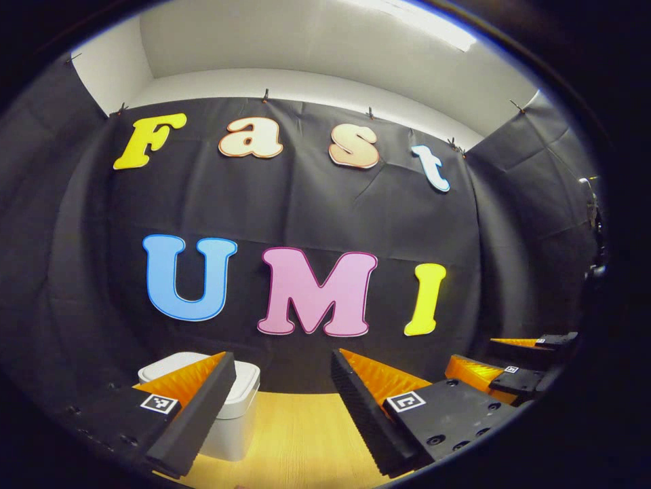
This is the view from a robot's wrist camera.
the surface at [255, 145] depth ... 68.0 centimeters
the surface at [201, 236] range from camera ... 59.1 centimeters
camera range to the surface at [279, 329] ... 60.6 centimeters
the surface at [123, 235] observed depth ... 52.5 centimeters
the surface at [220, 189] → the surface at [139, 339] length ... 70.7 centimeters
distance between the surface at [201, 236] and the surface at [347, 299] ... 51.1 centimeters
